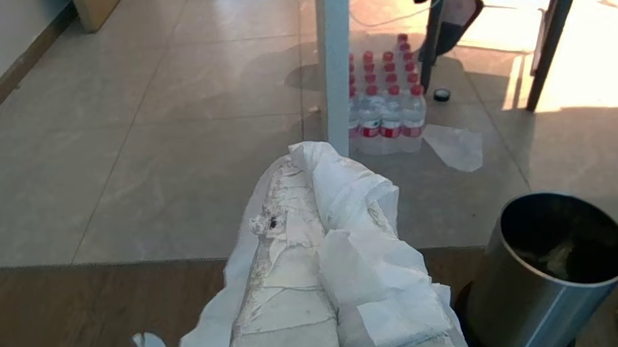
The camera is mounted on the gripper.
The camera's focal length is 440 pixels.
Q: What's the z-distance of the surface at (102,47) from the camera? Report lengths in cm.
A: around 202.2 centimetres
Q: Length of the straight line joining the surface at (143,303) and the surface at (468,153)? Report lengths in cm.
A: around 98.5 centimetres
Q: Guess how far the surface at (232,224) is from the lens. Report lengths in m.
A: around 1.157 metres
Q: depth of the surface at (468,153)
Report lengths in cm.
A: around 132.7 centimetres
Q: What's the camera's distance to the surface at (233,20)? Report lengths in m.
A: around 2.153 metres
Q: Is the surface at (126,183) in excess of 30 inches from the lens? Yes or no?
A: yes
